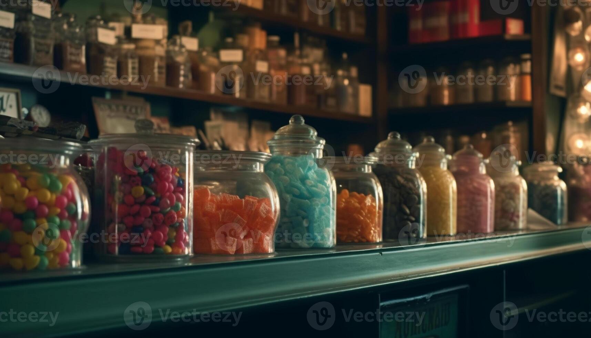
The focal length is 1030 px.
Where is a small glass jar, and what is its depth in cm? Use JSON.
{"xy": [302, 188], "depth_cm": 181.3}
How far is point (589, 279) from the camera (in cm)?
300.2
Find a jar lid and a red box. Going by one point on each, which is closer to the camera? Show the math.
Jar lid: at (296, 135), depth: about 186.4 cm
Red box: at (501, 27), depth: about 433.7 cm
Compare the depths: 186.4 < 433.7
Closer: jar lid
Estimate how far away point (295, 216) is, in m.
1.812
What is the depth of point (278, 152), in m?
1.878
